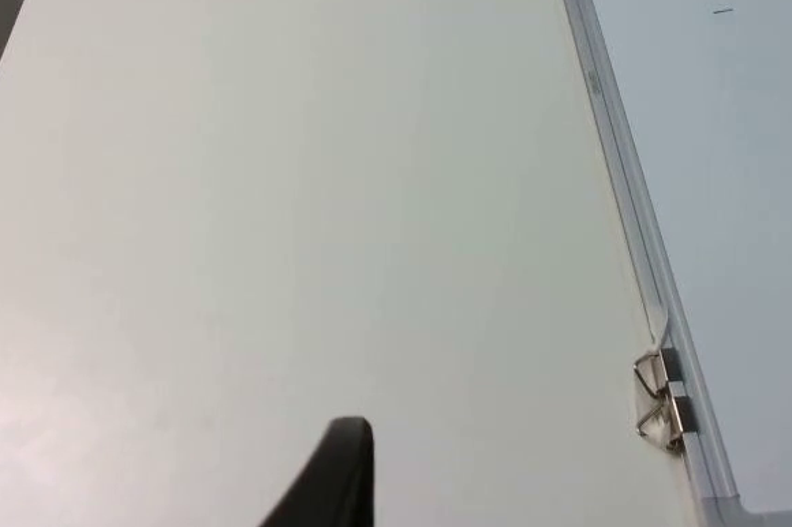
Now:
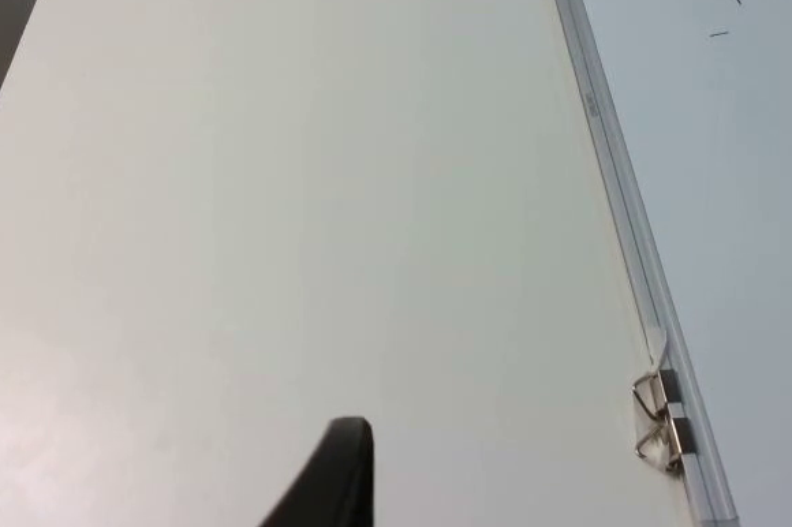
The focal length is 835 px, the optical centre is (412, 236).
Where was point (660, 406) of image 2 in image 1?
[661, 384]
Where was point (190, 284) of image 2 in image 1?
[189, 263]
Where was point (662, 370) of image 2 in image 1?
[664, 349]
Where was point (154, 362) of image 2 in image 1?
[153, 341]
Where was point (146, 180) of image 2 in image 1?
[144, 159]
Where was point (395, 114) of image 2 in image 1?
[395, 92]
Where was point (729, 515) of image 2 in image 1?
[730, 492]
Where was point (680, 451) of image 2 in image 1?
[681, 429]
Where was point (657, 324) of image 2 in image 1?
[659, 303]
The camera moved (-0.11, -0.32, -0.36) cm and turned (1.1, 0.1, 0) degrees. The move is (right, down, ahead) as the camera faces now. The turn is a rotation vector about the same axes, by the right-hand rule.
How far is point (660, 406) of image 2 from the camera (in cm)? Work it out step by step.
Match in image 1: (661, 384)
Lens distortion: small
Without the rotation = (661, 384) rotated by (-1.1, -0.1, 0) degrees = (660, 401)
Parallax in y = 401 − 406 = -5 px, too small to triangulate
Depth ≈ 41.9 cm
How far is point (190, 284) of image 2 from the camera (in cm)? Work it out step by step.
Match in image 1: (189, 263)
Lens distortion: small
Without the rotation = (189, 263) rotated by (-1.1, -0.1, 0) degrees = (187, 279)
Parallax in y = 279 − 284 = -5 px, too small to triangulate
Depth ≈ 50.0 cm
